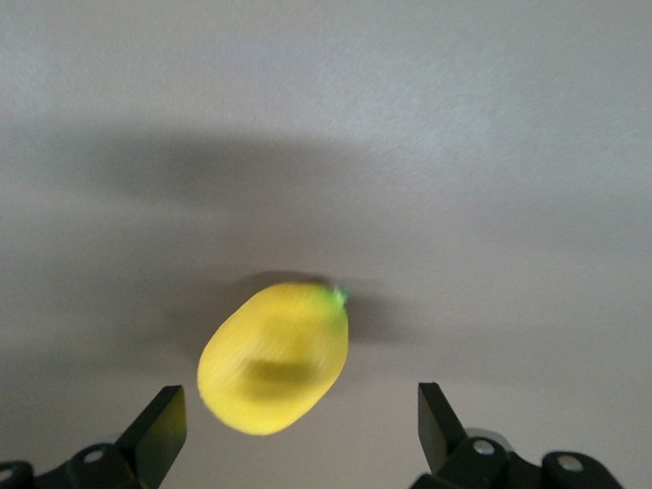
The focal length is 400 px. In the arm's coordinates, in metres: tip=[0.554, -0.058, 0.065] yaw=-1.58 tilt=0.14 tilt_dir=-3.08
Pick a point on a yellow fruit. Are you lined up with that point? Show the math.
Yellow fruit: pixel (275, 357)
Where the gripper would land: (303, 378)
Gap right in the image ≈ -0.011 m
Gap up in the image ≈ 0.011 m
Image right, in the arm's axes = (cos(yaw), sin(yaw)) = (cos(-1.58), sin(-1.58)) = (-0.009, -1.000)
Image up, in the arm's axes = (-sin(yaw), cos(yaw)) = (1.000, -0.009)
Move = gap right · image right + gap up · image up = -0.011 · (-0.009, -1.000) + 0.011 · (1.000, -0.009) = (0.011, 0.011) m
New position = tip + move = (0.554, -0.058) + (0.011, 0.011) = (0.565, -0.047) m
Length of the move = √(0.011² + 0.011²) = 0.016 m
Lined up (within 0.02 m)? 0.016 < 0.02, so yes
